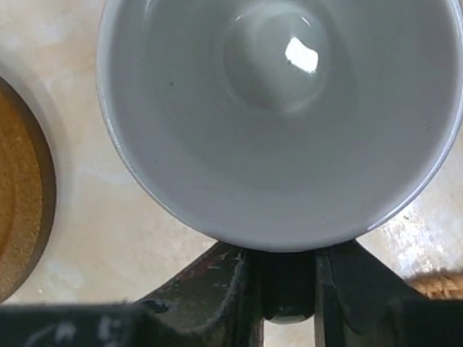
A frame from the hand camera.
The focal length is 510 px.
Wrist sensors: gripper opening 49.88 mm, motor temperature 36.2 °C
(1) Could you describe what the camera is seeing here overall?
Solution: A pale grey, round cup or bowl with a glossy, empty inside fills much of the view, with dark gripper fingers at the bottom edge. It is above a cream, marbled surface. A round brown object is partly visible at the left, and a bit of something tan and woven-looking shows at the lower right.
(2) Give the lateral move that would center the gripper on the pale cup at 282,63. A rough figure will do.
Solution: left 3 mm
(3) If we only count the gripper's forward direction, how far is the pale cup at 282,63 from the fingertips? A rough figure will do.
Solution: ~26 mm
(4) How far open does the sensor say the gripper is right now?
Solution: 49.88 mm
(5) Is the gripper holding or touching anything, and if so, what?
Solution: It seems to be gripping the pale grey cup or bowl
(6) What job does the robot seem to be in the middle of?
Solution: Picking up or placing a cup or bowl
